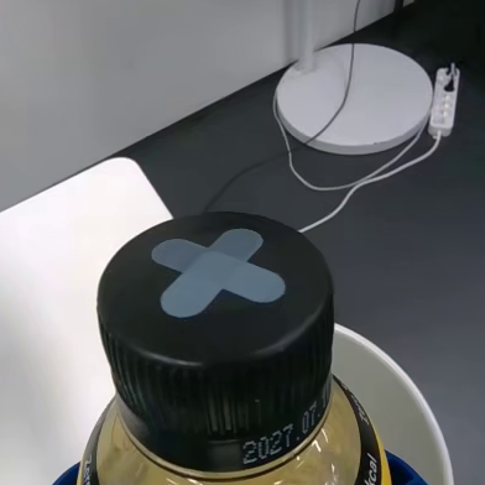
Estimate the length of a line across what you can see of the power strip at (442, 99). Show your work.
Actual size ≈ 7.7 cm
Endpoints: (433, 98), (455, 102)
Apparent size = √((455 - 433)² + (102 - 98)²) = 22 px
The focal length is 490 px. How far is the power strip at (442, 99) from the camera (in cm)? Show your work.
Depth = focal length × actual size / apparent size = 490 × 7.7 / 22 = 171.5 cm
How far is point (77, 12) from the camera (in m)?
1.368
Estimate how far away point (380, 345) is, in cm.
132.6
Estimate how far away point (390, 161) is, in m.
1.669
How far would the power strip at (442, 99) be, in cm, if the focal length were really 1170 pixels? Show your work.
Depth = focal length × actual size / apparent size = 1170 × 7.7 / 22 = 409.5 cm
